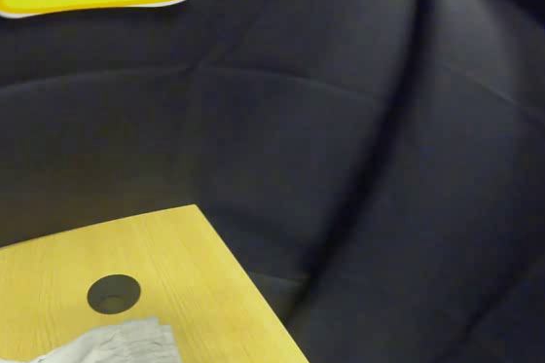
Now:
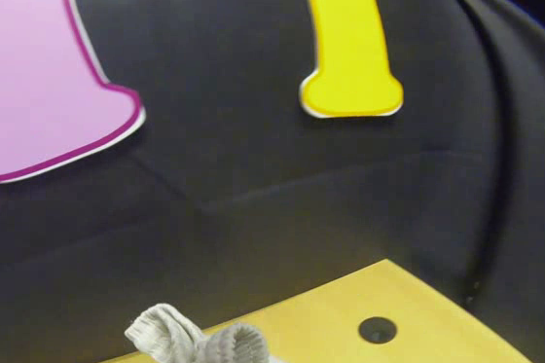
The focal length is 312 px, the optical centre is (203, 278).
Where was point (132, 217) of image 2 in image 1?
[29, 120]
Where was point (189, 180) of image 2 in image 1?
[110, 82]
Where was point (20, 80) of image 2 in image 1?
out of view
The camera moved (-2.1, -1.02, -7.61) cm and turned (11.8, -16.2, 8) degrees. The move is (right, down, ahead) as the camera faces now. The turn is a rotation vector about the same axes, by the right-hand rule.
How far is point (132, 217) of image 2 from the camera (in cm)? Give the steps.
Same point in image 1: (29, 120)
Lens distortion: too large to triangulate
Depth by eye ≈ 36.2 cm
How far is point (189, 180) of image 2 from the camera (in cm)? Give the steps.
Same point in image 1: (110, 82)
Lens distortion: too large to triangulate
Depth by eye ≈ 35.0 cm
